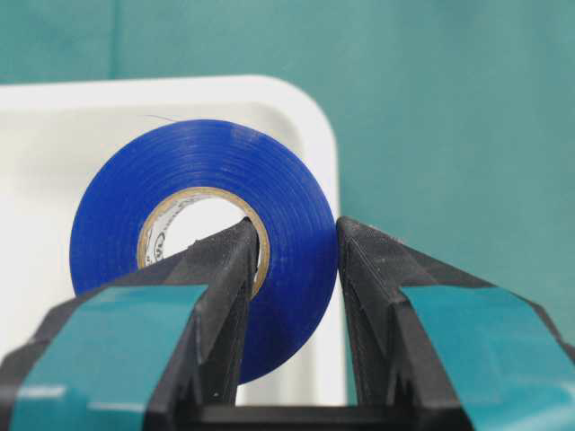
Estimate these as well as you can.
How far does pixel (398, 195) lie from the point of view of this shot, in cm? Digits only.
24.0
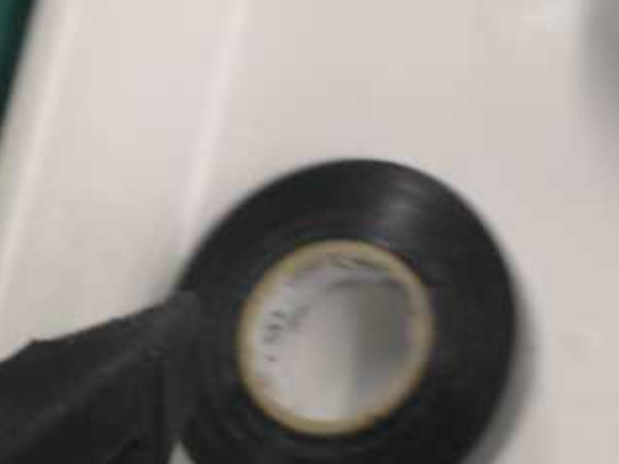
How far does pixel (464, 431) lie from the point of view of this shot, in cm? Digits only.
21.9
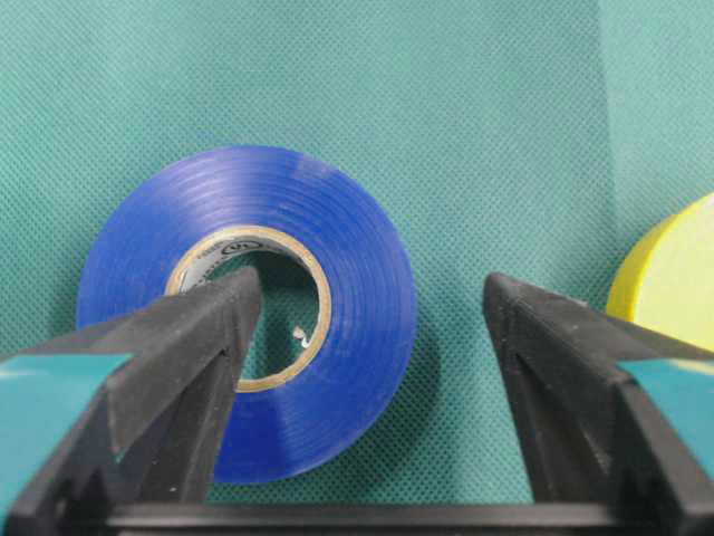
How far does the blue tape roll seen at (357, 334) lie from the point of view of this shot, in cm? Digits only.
15.2
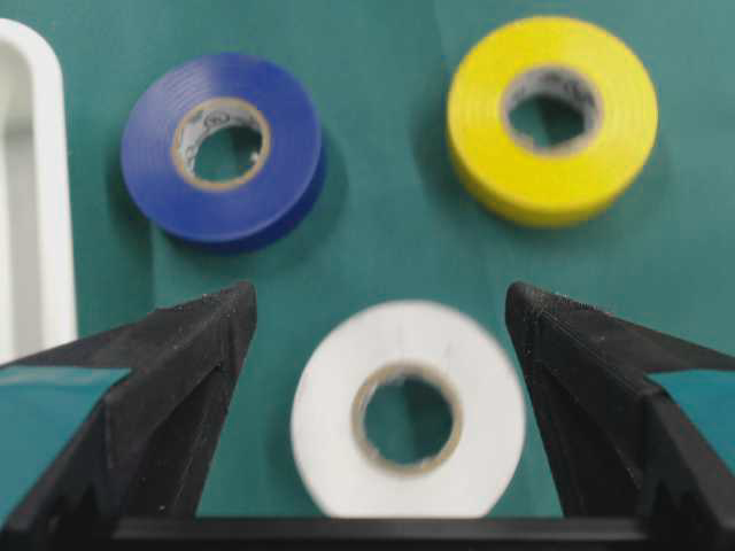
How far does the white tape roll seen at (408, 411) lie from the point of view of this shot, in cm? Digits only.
25.7
